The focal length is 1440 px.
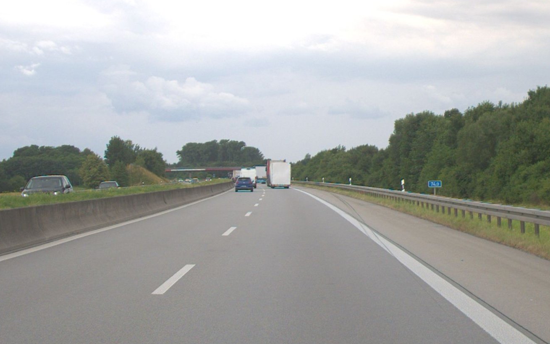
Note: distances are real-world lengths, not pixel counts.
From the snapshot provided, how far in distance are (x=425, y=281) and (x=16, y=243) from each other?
1089cm

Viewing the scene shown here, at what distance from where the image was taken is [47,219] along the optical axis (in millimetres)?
32775

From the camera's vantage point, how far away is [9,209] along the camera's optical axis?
31548 millimetres

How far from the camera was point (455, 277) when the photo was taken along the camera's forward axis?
70.3ft

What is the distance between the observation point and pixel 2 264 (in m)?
24.6

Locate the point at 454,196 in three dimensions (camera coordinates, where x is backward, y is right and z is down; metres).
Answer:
(-52.42, 6.55, 0.89)

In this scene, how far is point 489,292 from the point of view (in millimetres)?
18750

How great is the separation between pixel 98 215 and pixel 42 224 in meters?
8.48

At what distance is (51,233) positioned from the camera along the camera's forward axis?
107 ft

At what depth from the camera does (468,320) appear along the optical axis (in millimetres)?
15130

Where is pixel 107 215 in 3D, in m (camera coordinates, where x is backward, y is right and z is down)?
(-42.58, -4.94, 1.26)

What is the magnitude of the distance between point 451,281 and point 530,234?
502 inches

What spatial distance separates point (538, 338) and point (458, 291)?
5.35 meters

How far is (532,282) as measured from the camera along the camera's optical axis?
20319 millimetres

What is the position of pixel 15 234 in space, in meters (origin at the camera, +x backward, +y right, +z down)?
(-29.06, -5.22, 1.25)

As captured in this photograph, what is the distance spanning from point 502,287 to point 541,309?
3.24 meters

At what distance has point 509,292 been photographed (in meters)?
18.5

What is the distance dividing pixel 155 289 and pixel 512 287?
191 inches
